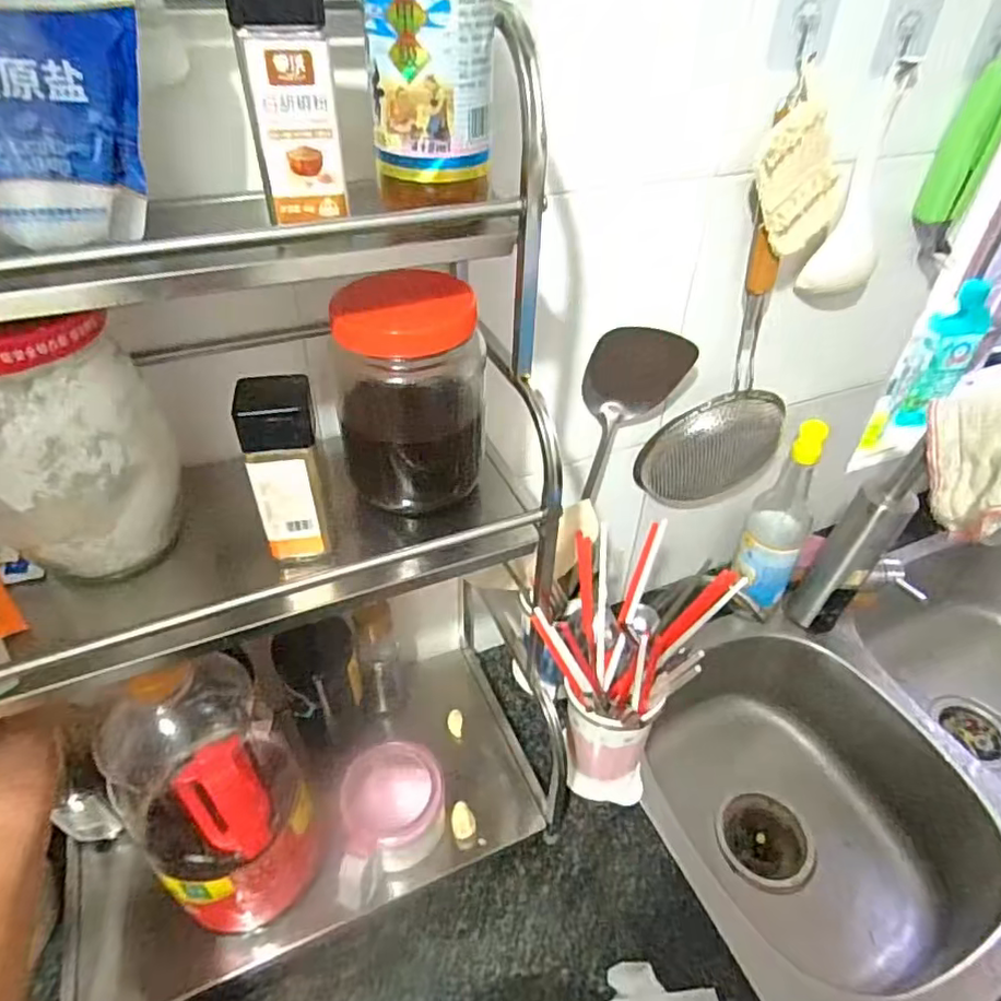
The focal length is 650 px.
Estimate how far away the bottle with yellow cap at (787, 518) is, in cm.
74.1
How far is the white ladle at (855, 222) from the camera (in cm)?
56.1
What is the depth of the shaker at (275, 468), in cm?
37.0
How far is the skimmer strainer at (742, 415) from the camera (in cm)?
58.7
